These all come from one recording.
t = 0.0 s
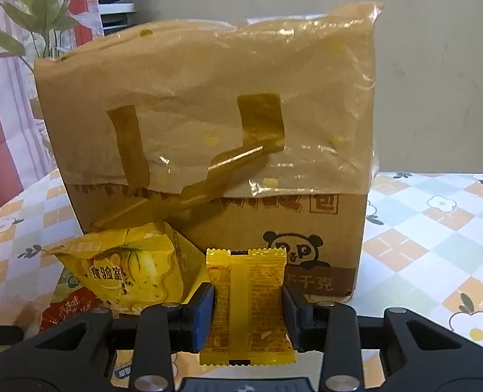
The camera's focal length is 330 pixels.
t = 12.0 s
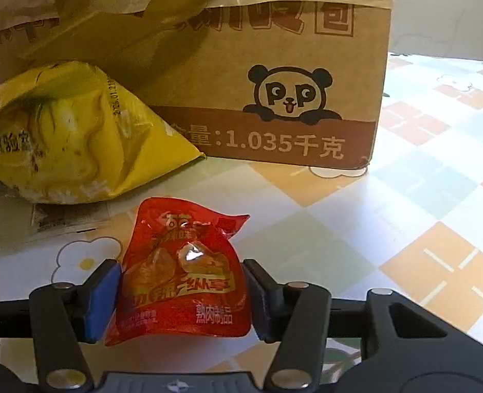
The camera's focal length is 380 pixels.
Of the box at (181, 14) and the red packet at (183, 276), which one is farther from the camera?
box
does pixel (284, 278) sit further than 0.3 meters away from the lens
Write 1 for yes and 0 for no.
0
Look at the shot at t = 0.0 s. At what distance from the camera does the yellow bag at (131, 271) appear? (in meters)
0.209
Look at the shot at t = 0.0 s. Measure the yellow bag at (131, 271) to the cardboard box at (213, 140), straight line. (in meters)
0.107
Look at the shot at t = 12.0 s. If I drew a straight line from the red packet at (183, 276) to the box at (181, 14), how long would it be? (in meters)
0.135
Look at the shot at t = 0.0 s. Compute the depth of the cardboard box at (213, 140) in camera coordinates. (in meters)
0.226
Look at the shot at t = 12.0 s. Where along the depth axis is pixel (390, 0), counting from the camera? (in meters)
0.168
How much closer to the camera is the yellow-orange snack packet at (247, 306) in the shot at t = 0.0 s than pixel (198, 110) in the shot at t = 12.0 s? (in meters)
0.105
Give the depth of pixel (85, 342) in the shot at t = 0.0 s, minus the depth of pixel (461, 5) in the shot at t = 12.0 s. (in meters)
-1.122
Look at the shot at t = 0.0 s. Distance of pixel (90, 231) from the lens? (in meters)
0.334
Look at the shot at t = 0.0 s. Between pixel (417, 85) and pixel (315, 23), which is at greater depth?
pixel (417, 85)
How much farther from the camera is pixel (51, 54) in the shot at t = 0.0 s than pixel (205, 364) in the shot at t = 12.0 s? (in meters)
0.499
